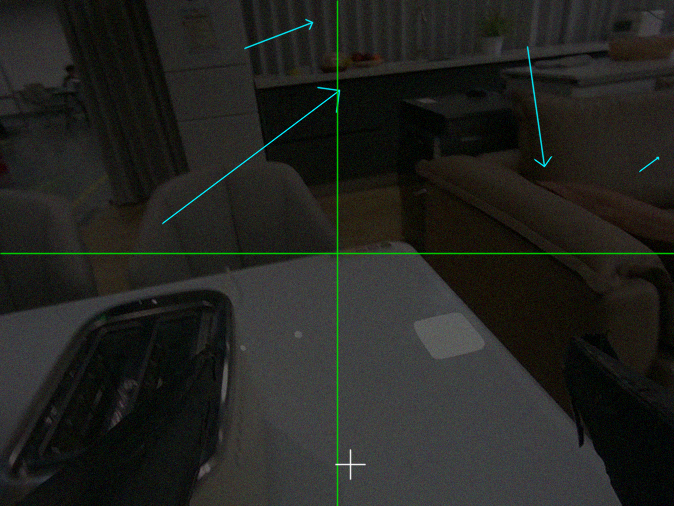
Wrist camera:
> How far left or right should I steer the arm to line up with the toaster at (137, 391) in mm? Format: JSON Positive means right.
{"right_mm": -163}
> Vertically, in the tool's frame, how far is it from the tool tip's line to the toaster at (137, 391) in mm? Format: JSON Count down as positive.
{"down_mm": 179}
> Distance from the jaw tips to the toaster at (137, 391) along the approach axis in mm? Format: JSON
{"value_mm": 149}
